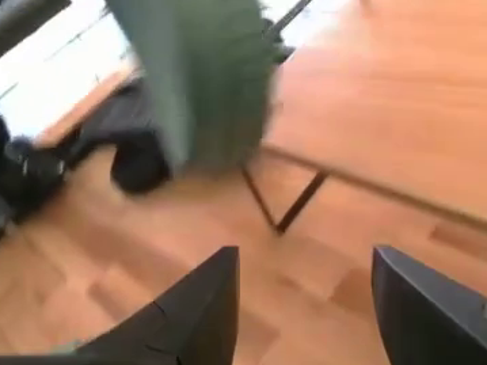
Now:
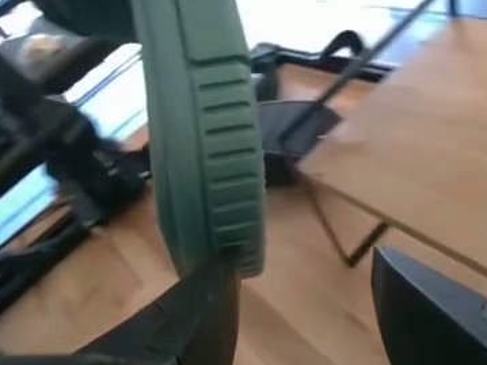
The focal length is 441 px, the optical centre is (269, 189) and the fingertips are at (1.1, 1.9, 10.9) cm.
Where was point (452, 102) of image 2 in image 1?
[364, 60]
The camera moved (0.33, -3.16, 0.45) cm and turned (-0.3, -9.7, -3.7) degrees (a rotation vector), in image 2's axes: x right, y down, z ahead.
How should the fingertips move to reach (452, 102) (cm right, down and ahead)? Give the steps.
Same point in image 1: (364, 60)
Lens distortion: small
With the camera's turn undone = (364, 60) rotated by (0.3, 9.7, 3.7) degrees = (455, 60)
Shift in y = 60 - 102 = -42 px
Pixels from centre = 60 - 189 = -129 px
Depth = (focal length * move down - pixels from centre * move ahead) / shift = (441 * (-3.16) - (-129) * 0.45) / (-42) = (-1393.56 - (-58.05)) / (-42) = -1335.51 / (-42) = 31.8 cm
Right of the camera = (x - centre x) * depth / focal length = (452 - 269) * 31.8 / 441 = 13.2 cm
Down from the camera = (y - centre y) * depth / focal length = (102 - 189) * 31.8 / 441 = -6.3 cm
From the fingertips = (right, down, depth) - fingertips = (13.2, -6.3, 31.8) - (1.1, 1.9, 10.9) = (12.1, -8.2, 20.9) cm
Between the fingers? no
